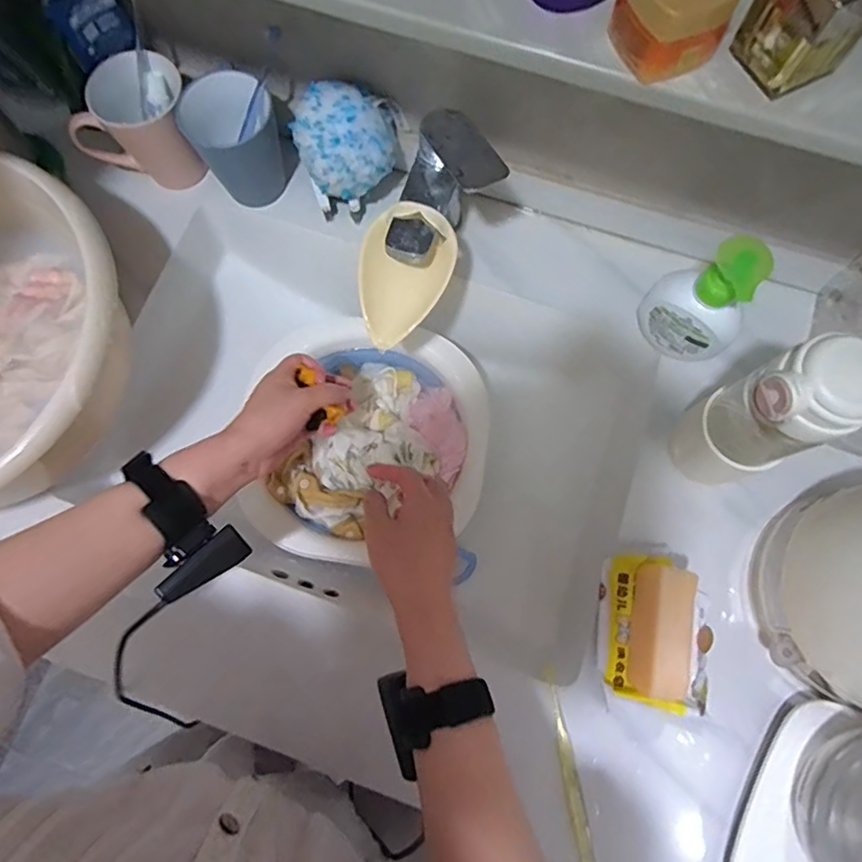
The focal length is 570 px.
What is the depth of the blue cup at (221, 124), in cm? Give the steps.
Edges: (192, 81), (280, 197)
True size ≈ 15.1 cm
Apparent size = √((280 − 192)² + (197 − 81)²) = 146 px
Distance = focal length × true size ÷ apparent size = 570 × 15.1 ÷ 146 = 59.0 cm
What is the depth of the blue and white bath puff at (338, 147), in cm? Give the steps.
Edges: (331, 80), (331, 214)
True size ≈ 13.0 cm
Apparent size = 214 − 80 = 134 px
Distance = focal length × true size ÷ apparent size = 570 × 13.0 ÷ 134 = 55.3 cm
